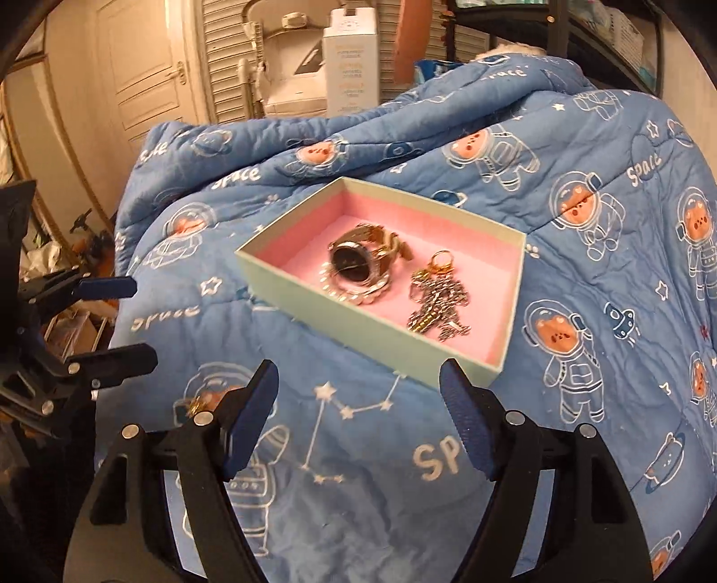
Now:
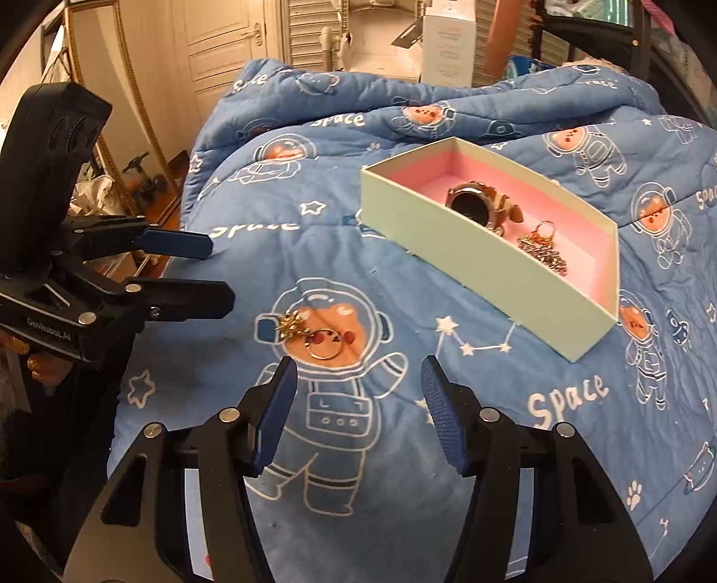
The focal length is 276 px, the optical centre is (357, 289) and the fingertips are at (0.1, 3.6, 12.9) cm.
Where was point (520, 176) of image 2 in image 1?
[413, 205]
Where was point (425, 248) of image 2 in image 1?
[305, 317]
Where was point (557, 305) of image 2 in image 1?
[431, 362]
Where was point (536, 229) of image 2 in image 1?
[432, 261]
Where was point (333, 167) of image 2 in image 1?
[230, 234]
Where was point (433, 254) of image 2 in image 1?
[312, 321]
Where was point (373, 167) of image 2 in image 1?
[247, 245]
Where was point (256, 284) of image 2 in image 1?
[169, 373]
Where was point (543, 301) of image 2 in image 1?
[417, 359]
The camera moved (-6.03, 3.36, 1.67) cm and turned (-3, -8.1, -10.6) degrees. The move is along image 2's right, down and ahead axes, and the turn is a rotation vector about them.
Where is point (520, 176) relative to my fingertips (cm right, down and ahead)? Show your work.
Match in image 1: (413, 205)
Lens distortion: too large to triangulate
Depth by eye ≈ 22.8 cm
Right of the camera ≈ 16.5 cm
Down from the camera ≈ -11.4 cm
From the fingertips = (right, down, depth) - fingertips = (16.5, -11.4, 22.8) - (0.1, 3.6, 12.9) = (16.4, -15.0, 9.9) cm
Would the fingertips close on that exact spot? no
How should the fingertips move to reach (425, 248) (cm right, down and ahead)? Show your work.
Match in image 1: (305, 317)
Lens distortion: small
Without the rotation = (305, 317) rotated by (3, 8.1, 10.6) degrees = (342, 296)
Parallax in x = 342 - 425 = -83 px
Pixels from centre = 342 - 357 = -15 px
Depth = (focal length * move right - pixels from centre * move ahead) / parallax = (276 * (-6.03) - (-15) * 1.67) / (-83) = (-1664.28 - (-25.05)) / (-83) = -1639.23 / (-83) = 19.7 cm
Right of the camera = (x - centre x) * depth / focal length = (425 - 357) * 19.7 / 276 = 4.9 cm
Down from the camera = (y - centre y) * depth / focal length = (248 - 289) * 19.7 / 276 = -2.9 cm
From the fingertips = (right, down, depth) - fingertips = (4.9, -2.9, 19.7) - (0.1, 3.6, 12.9) = (4.8, -6.5, 6.8) cm
Would the fingertips close on that exact spot? no
